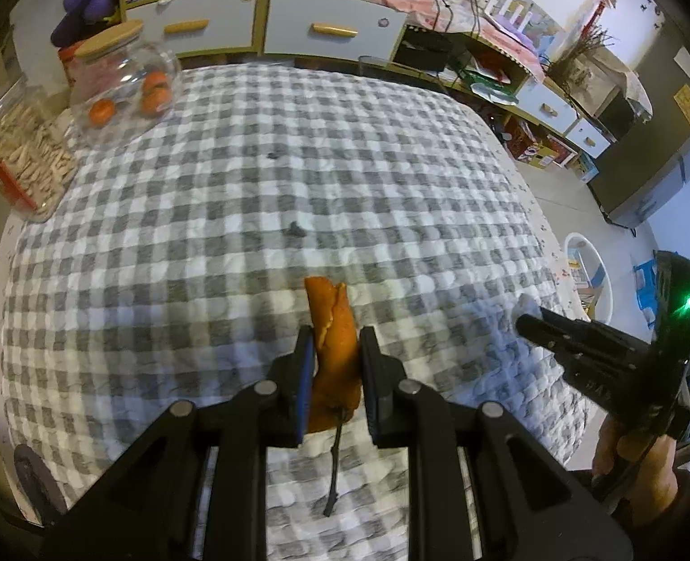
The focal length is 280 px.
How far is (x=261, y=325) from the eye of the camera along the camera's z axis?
180mm

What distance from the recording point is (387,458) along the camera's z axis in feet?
0.549

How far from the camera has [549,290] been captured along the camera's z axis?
10.86 inches

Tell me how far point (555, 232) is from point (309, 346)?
1176mm

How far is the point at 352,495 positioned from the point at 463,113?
0.537 m

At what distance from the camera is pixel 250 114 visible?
251 millimetres

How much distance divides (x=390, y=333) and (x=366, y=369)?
12.0 centimetres

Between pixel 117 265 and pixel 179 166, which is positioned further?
pixel 179 166

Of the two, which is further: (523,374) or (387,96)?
(387,96)

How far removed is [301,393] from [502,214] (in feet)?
1.076

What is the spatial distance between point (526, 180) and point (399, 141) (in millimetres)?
985

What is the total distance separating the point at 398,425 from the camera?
0.218 feet

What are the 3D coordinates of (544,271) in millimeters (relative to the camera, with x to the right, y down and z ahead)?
(255, -8, 285)

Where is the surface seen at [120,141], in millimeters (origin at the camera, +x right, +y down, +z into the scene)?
(-250, -151, 201)

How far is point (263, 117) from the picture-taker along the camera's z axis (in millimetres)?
254

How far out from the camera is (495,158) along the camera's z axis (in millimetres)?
352

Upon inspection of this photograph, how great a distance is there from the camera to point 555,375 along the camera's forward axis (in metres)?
0.232

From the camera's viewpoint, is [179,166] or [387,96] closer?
[179,166]

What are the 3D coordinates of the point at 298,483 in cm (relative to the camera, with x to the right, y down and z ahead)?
(-2.9, 13.5, 14.5)

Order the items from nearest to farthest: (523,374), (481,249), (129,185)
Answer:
(129,185) → (523,374) → (481,249)

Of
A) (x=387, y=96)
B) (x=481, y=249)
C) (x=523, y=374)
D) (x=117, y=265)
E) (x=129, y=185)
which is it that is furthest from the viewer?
(x=387, y=96)

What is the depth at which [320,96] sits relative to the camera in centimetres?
29.6

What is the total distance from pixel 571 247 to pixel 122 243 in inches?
25.25
